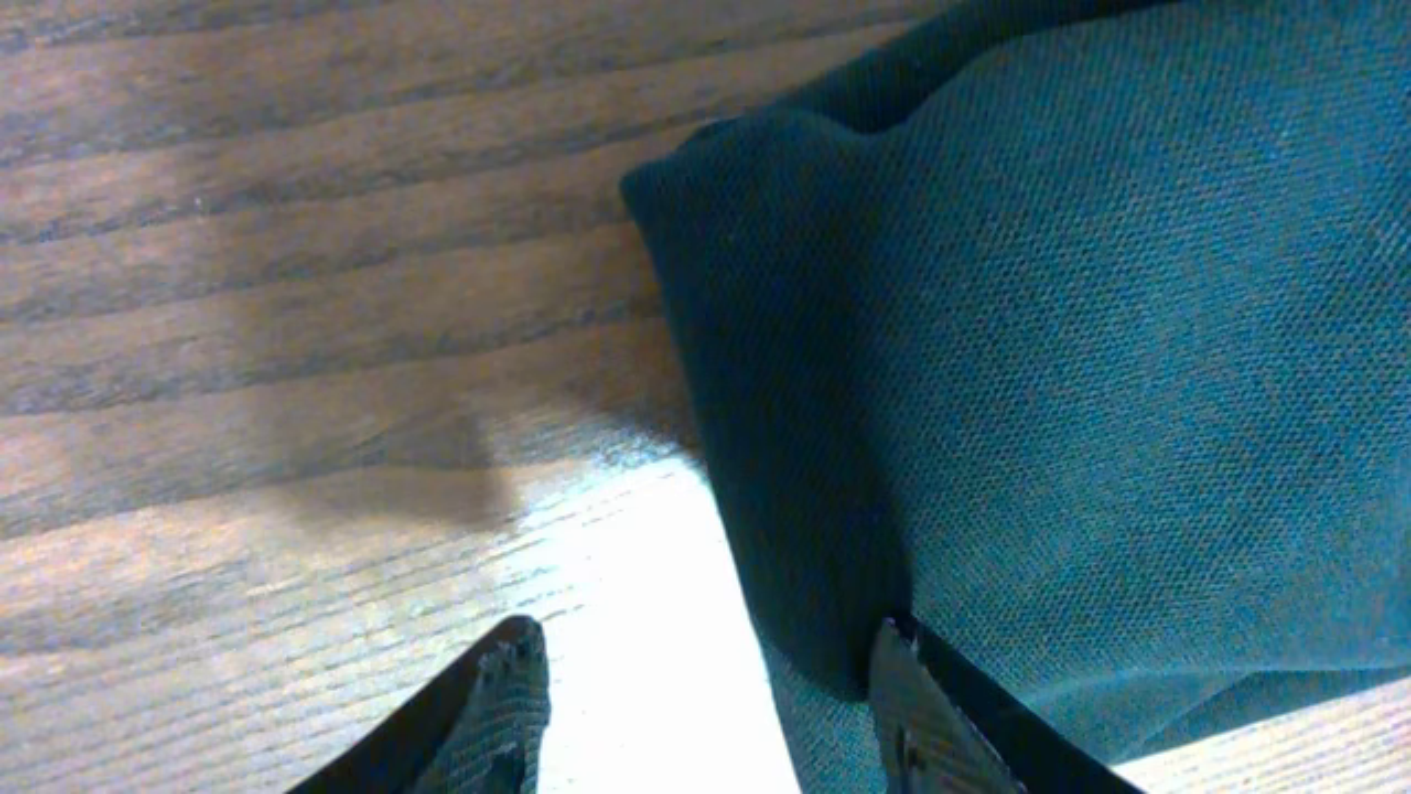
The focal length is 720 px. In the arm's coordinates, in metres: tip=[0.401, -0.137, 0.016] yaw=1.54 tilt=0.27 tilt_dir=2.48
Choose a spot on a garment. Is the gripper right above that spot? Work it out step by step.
Garment: at (1030, 256)
Where the gripper would land: (680, 560)
Error right in the picture ≈ 0.041 m
Error up in the picture ≈ 0.052 m
Picture right, in the arm's axes = (cos(yaw), sin(yaw)) = (cos(1.54), sin(1.54)) = (0.031, 1.000)
Picture up, in the arm's axes = (-sin(yaw), cos(yaw)) = (-1.000, 0.031)
Move = error right × picture right + error up × picture up = 0.041 × (0.031, 1.000) + 0.052 × (-1.000, 0.031) = (-0.051, 0.043) m
Goal = tip + move = (0.401, -0.137) + (-0.051, 0.043) = (0.350, -0.094) m
Distance to move = √((-0.051)² + 0.043²) = 0.067 m
Lined up (within 0.02 m)? 0.067 ≥ 0.02, so no
